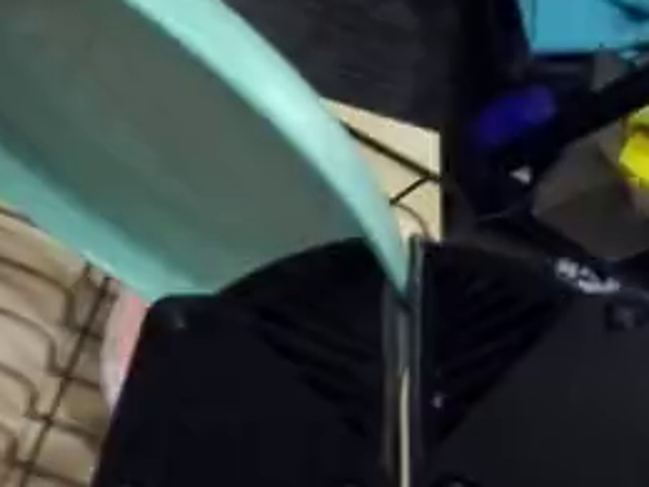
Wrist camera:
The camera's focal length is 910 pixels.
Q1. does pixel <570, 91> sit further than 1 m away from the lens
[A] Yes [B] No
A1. [A]

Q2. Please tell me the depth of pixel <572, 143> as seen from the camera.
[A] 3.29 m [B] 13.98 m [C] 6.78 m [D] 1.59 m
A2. [D]

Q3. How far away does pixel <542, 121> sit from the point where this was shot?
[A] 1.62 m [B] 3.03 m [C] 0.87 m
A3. [A]

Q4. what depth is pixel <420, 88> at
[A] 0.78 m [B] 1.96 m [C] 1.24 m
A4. [B]

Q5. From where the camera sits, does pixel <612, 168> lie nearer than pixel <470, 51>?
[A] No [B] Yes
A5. [B]

